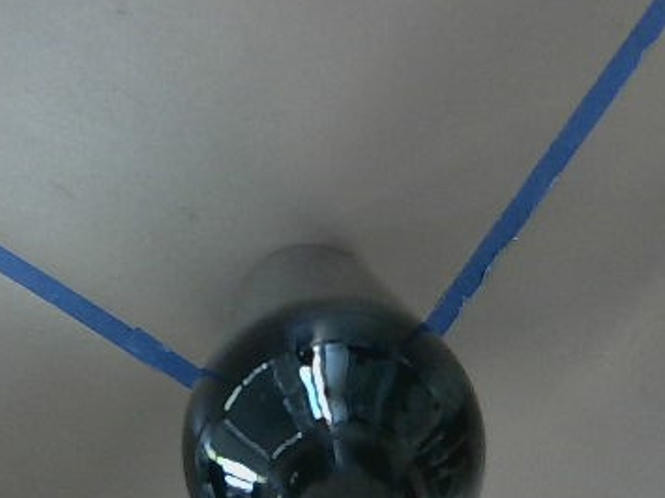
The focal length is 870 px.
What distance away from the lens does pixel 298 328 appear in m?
0.198

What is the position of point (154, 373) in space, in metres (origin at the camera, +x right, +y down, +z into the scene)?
(-0.075, 0.052, 0.360)

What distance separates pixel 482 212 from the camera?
13.72 inches

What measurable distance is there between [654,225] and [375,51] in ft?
0.426

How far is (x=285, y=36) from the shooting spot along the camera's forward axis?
337 millimetres

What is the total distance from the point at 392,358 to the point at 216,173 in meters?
0.172

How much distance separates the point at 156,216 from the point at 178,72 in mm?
58

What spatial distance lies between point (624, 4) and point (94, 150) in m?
0.213

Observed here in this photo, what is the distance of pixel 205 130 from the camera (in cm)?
34.3

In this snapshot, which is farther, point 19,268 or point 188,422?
point 19,268

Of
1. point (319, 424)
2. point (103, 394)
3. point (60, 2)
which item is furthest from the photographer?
point (103, 394)

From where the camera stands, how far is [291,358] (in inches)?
7.58

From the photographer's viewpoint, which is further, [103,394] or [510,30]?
[103,394]

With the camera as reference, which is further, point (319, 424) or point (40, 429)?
point (40, 429)

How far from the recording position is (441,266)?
1.155ft

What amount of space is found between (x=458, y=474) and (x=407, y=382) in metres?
0.024

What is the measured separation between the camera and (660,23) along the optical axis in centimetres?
33.7

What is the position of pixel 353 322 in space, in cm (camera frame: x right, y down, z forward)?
(0.5, 1.7, 20.0)

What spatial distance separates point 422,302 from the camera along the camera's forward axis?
1.163 ft

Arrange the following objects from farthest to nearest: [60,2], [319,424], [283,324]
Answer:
[60,2], [283,324], [319,424]

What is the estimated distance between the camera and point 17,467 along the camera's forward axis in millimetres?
367

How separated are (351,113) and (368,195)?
3.3 cm

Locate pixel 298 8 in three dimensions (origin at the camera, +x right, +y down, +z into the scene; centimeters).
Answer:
(-1.3, -9.3, 33.6)
